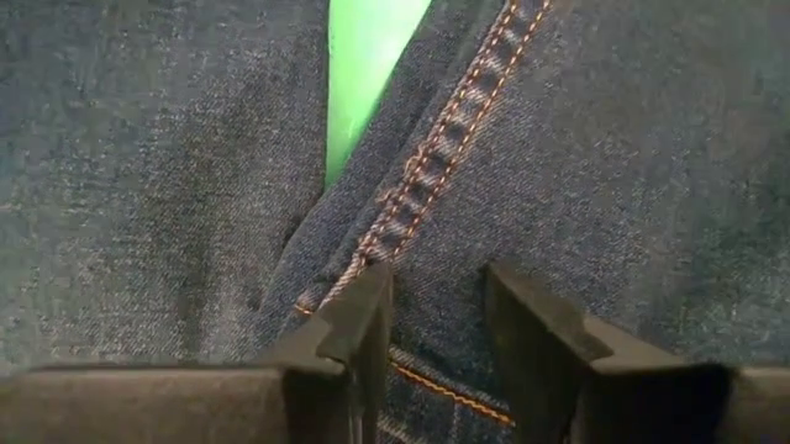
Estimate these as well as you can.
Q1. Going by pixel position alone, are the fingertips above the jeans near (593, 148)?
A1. no

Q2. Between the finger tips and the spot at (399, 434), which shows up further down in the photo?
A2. the spot at (399, 434)

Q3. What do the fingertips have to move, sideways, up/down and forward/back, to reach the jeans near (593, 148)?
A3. right by 5.2 centimeters, up by 3.3 centimeters, forward by 3.2 centimeters

